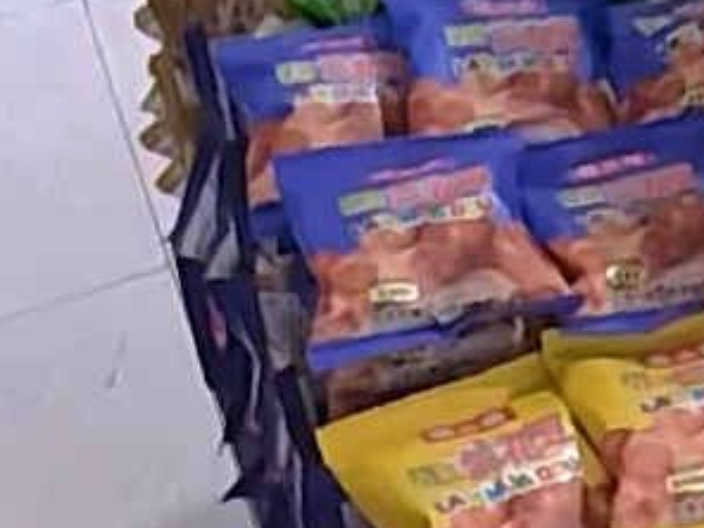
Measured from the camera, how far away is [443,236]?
0.44 metres

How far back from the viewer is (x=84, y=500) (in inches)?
65.24

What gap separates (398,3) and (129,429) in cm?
129.6

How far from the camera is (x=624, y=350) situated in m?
0.43

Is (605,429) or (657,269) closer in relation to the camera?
(605,429)

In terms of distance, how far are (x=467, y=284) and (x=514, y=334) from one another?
30 mm

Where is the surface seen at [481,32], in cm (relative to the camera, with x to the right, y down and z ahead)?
(4.7, -8.5, 50.1)

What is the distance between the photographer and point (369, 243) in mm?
432

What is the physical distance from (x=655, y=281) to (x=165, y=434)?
1.35m

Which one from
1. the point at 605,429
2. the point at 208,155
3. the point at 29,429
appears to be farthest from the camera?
the point at 29,429

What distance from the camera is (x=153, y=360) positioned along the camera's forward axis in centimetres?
178.8

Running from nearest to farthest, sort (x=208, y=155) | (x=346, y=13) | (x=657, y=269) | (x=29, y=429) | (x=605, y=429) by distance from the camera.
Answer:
(x=605, y=429) → (x=657, y=269) → (x=346, y=13) → (x=208, y=155) → (x=29, y=429)

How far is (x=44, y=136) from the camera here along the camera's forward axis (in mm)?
2100

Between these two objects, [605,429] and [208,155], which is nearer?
[605,429]

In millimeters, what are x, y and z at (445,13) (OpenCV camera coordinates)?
(35, -93, 509)

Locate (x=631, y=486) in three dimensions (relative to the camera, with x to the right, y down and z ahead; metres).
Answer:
(0.079, 0.063, 0.384)

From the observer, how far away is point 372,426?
16.56 inches

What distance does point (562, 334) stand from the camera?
43.4 cm

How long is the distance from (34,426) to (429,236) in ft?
4.51

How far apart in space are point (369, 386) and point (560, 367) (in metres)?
0.06

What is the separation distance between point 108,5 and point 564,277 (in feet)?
5.97

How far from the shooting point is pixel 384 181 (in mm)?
457

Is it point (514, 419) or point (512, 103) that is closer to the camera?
point (514, 419)
